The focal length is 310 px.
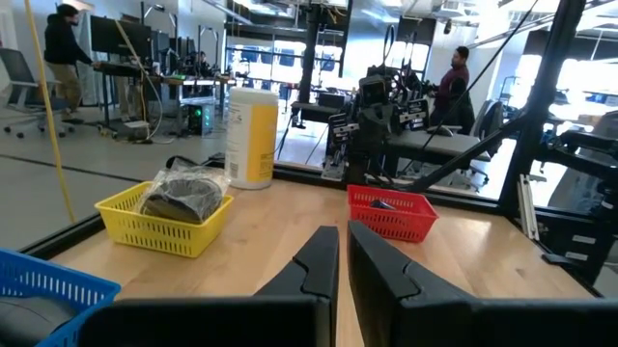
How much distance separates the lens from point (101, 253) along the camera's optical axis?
403 mm

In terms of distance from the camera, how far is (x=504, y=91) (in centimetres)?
392.8

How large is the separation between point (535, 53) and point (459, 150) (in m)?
3.640

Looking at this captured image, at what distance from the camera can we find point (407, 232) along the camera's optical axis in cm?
53.8

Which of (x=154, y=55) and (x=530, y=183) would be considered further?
(x=154, y=55)

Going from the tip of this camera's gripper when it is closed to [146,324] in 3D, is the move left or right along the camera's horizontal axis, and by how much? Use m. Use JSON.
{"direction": "left", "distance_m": 0.030}

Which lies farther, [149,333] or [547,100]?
[547,100]

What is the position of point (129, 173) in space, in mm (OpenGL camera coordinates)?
(-1815, 29, -3105)

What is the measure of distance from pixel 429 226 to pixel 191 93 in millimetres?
5258

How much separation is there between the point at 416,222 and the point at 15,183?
3347mm

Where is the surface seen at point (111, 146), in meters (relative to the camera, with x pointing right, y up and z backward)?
(-2.523, 0.390, -3.914)

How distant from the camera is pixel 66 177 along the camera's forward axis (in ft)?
9.330

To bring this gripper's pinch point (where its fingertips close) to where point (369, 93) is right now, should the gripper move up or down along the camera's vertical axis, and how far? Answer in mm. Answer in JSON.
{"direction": "up", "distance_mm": 177}

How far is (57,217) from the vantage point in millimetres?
2182

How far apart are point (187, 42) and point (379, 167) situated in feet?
15.479

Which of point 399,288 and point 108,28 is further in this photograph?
point 108,28

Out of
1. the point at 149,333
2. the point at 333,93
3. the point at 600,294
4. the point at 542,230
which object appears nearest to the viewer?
the point at 149,333

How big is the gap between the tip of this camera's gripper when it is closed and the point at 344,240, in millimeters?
430

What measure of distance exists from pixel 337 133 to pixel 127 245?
39.6 cm

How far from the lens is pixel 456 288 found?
0.062 m

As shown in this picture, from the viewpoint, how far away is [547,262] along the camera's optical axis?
0.533 meters

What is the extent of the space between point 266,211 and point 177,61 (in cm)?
469.8

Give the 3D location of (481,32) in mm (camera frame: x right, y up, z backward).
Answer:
(2293, 1957, -4182)

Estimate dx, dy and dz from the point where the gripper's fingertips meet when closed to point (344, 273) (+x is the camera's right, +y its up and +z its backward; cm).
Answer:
(3.5, -11.4, -32.2)

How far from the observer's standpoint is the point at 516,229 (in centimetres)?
66.0

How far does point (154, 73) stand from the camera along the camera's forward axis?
4327 millimetres

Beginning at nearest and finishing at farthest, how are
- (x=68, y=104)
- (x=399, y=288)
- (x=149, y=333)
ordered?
(x=149, y=333)
(x=399, y=288)
(x=68, y=104)
